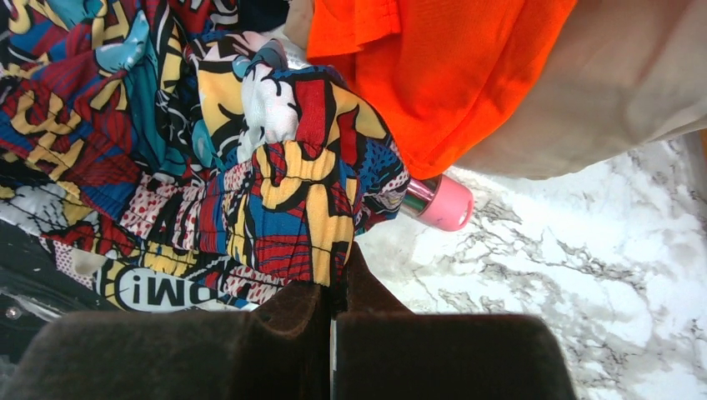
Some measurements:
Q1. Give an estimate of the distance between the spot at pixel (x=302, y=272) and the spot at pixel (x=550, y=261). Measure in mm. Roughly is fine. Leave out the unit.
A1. 314

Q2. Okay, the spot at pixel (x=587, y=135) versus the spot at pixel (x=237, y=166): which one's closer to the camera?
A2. spot at pixel (x=237, y=166)

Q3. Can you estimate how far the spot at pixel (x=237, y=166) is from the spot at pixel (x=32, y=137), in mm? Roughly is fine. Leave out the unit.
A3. 129

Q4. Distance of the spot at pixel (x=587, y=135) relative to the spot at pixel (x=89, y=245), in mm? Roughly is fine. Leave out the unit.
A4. 309

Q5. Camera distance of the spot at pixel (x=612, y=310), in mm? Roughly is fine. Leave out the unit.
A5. 350

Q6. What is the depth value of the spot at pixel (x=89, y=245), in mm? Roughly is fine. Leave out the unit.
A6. 236

